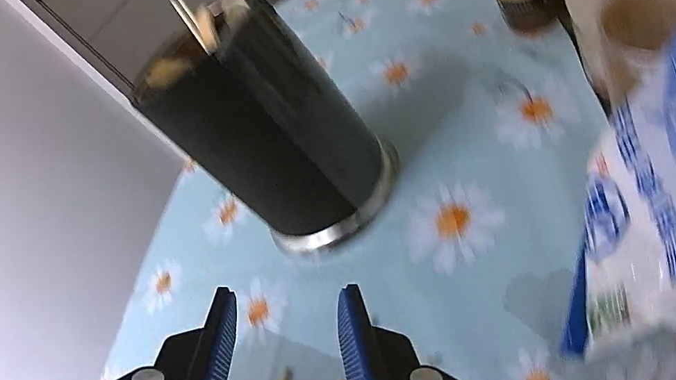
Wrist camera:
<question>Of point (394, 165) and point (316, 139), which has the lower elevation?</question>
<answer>Point (394, 165).</answer>
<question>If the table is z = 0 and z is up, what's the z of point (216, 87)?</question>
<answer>5.6 inches.</answer>
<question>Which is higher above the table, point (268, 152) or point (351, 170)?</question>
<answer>Point (268, 152).</answer>
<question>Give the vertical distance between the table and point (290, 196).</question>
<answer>2.1 inches.</answer>
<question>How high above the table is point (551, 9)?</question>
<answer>0.7 inches.</answer>
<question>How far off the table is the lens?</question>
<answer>8.3 inches.</answer>
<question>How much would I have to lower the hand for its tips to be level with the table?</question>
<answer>4.6 inches.</answer>
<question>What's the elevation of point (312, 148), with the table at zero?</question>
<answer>2.9 inches.</answer>
